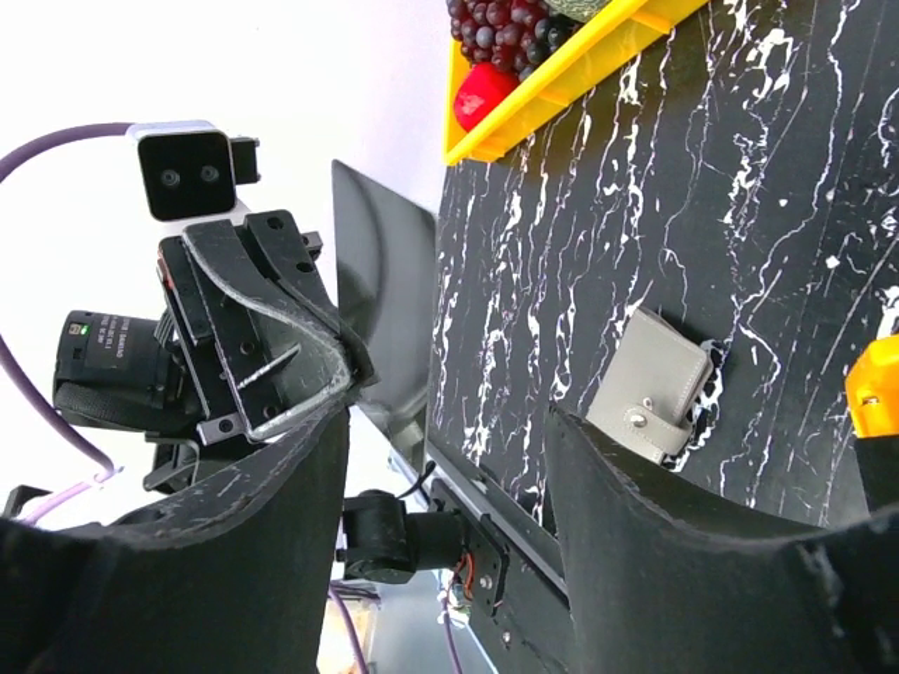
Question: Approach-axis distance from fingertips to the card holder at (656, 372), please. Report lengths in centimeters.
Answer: 14.1 cm.

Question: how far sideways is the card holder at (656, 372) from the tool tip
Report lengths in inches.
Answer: Right 5.4 in.

